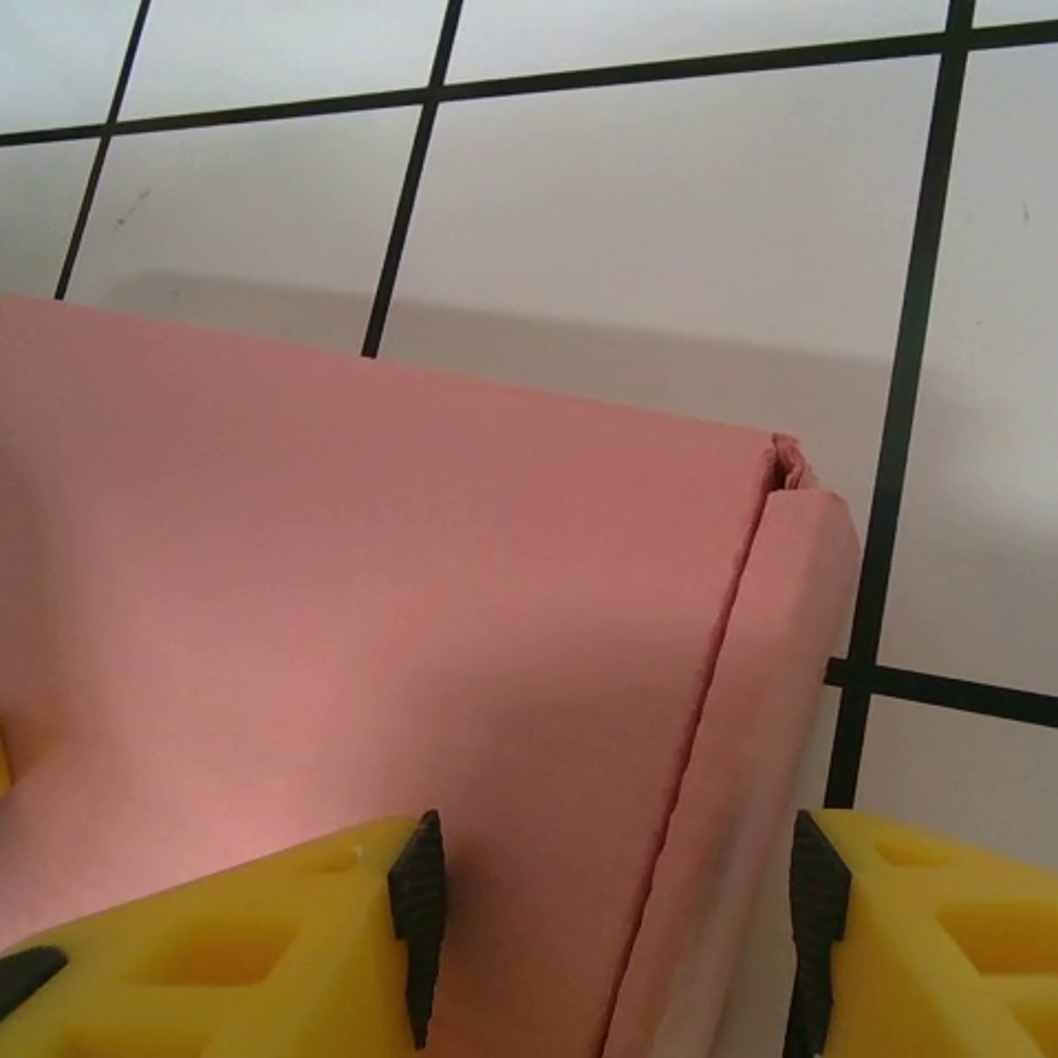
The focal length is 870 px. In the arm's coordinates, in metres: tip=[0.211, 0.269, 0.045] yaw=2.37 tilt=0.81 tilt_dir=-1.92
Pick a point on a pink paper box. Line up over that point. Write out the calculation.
Pink paper box: pixel (270, 594)
Where the gripper would land: (618, 859)
Gap right in the image ~ -0.048 m
Gap up in the image ~ 0.032 m
Image right, in the arm's axes = (cos(yaw), sin(yaw)) = (cos(2.37), sin(2.37)) = (-0.717, 0.697)
Image up, in the arm's axes = (-sin(yaw), cos(yaw)) = (-0.697, -0.717)
Move = gap right * image right + gap up * image up = -0.048 * (-0.717, 0.697) + 0.032 * (-0.697, -0.717) = (0.012, -0.056) m
Target = tip + move = (0.211, 0.269) + (0.012, -0.056) = (0.223, 0.213) m
Length of the move = sqrt(0.012**2 + (-0.056)**2) = 0.057 m
Already lined up (within 0.02 m)? 0.057 >= 0.02, so no
